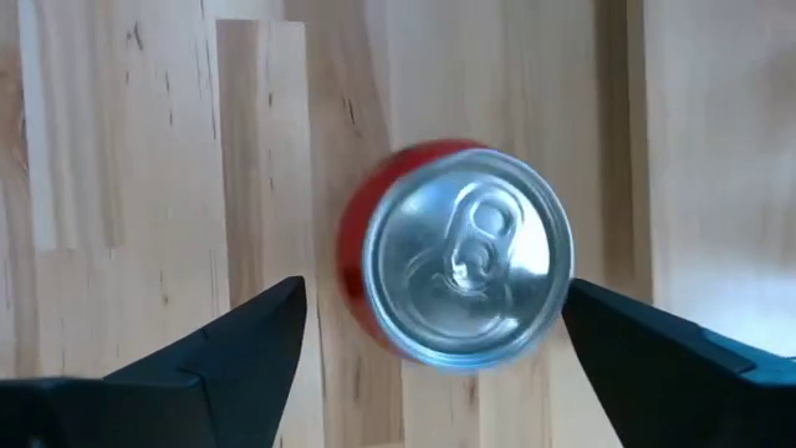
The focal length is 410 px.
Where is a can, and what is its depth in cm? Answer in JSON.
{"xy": [457, 248], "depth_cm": 10.0}
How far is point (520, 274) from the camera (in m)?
0.103
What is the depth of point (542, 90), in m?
0.233
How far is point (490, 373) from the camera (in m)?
0.232
